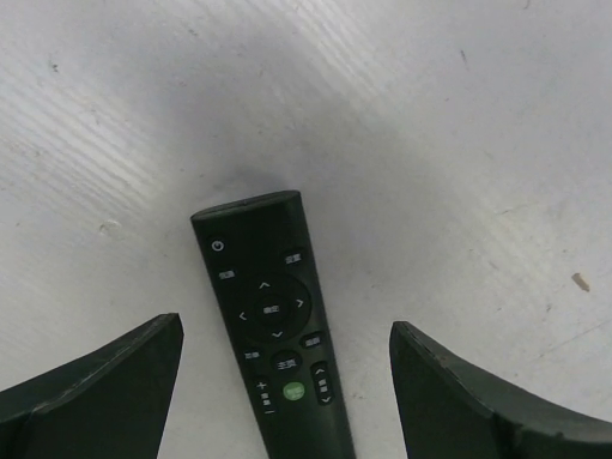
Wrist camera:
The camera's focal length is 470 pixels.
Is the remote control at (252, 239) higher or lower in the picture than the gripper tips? The remote control at (252, 239) is higher in the picture.
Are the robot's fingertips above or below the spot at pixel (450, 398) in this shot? The robot's fingertips appear above the spot at pixel (450, 398) in the shot.
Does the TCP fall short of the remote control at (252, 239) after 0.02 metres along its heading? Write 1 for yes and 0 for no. 1
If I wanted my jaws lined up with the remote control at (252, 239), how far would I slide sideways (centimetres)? Best guess: 1.2 centimetres left.
